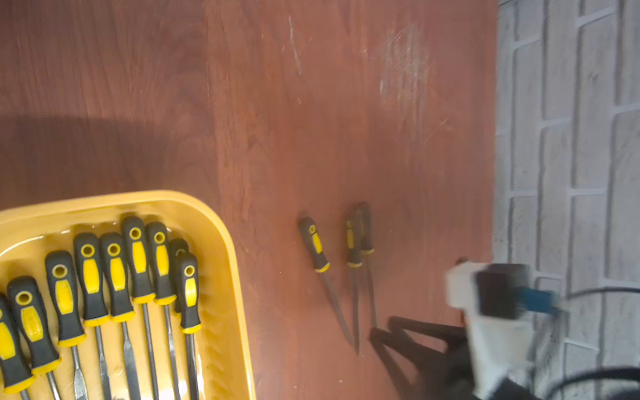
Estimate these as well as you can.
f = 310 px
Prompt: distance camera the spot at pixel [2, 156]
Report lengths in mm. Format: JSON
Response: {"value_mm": 174}

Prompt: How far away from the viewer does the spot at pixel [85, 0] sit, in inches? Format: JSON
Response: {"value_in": 8.4}

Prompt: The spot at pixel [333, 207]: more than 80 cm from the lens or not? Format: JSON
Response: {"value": false}

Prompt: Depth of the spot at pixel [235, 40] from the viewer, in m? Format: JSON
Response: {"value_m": 0.294}

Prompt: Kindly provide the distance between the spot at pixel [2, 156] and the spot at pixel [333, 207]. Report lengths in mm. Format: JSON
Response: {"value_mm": 302}

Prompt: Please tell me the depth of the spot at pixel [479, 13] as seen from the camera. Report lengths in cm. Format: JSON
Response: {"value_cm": 64.1}

